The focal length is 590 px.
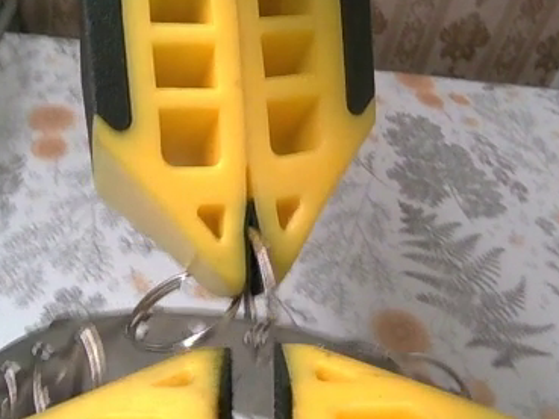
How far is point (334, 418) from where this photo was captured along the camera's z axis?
0.071 metres

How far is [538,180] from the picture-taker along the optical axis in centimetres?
57.5

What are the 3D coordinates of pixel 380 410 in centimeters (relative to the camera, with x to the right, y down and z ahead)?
(1.2, 2.4, 7.4)

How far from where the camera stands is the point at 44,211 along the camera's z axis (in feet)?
1.361

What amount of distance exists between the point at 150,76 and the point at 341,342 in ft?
1.040

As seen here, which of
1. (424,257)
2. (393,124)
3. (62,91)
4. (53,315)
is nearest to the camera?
(53,315)

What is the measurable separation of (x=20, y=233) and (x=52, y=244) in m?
0.024

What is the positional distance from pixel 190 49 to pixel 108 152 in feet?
0.073

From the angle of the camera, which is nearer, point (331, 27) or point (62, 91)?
point (331, 27)

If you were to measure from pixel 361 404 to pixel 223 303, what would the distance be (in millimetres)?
320

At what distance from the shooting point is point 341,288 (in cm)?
42.3

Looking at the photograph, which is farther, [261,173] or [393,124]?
[393,124]

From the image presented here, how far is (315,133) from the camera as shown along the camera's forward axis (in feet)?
0.363

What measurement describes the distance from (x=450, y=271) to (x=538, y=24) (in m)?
0.466

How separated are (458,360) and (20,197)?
1.053ft

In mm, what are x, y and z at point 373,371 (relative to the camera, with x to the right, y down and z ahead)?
(13, 22, 83)

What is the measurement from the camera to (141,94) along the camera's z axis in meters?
0.096

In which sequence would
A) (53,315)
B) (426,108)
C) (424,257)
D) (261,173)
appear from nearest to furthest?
1. (261,173)
2. (53,315)
3. (424,257)
4. (426,108)

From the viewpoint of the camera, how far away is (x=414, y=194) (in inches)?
20.42

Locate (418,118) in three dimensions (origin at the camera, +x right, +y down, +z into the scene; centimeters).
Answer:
(14.4, -9.5, 61.6)

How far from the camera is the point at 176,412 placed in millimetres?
72

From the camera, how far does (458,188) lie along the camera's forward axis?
0.537 metres

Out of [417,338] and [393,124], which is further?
[393,124]
